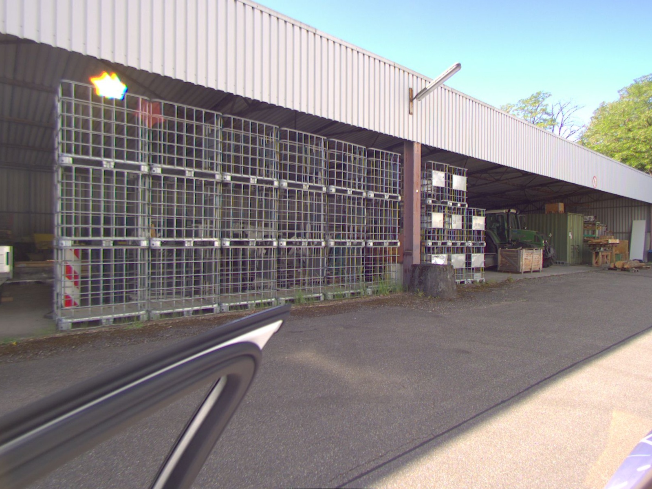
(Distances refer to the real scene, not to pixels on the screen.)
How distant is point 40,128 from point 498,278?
1569cm

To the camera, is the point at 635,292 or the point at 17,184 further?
the point at 17,184

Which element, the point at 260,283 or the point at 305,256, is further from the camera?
the point at 260,283

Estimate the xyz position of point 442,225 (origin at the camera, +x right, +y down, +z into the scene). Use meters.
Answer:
(3.28, -0.53, 11.38)

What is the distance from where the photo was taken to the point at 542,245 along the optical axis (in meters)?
19.8

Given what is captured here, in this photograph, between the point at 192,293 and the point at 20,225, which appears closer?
the point at 192,293

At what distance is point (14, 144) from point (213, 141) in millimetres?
11370

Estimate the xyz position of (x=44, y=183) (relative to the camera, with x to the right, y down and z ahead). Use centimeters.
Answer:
(-1207, -252, 1742)

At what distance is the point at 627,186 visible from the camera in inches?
888

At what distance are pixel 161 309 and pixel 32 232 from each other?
47.2ft

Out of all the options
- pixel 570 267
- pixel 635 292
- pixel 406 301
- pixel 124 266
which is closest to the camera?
pixel 124 266

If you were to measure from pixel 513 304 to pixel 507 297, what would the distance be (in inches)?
44.1

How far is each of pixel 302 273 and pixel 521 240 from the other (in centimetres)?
1450

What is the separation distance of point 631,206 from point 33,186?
36.2 m

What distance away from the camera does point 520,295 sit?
33.8ft

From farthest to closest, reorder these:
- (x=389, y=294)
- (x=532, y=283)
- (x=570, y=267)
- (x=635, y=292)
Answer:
1. (x=570, y=267)
2. (x=532, y=283)
3. (x=635, y=292)
4. (x=389, y=294)

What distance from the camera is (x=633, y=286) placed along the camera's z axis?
12.3m

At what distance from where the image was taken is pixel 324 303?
8623mm

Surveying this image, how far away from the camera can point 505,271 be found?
1674cm

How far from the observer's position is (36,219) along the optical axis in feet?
56.5

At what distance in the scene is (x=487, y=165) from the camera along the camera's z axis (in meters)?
21.6

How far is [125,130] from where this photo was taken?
6160mm

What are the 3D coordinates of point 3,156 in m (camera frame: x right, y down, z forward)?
(-12.55, -3.29, 15.79)
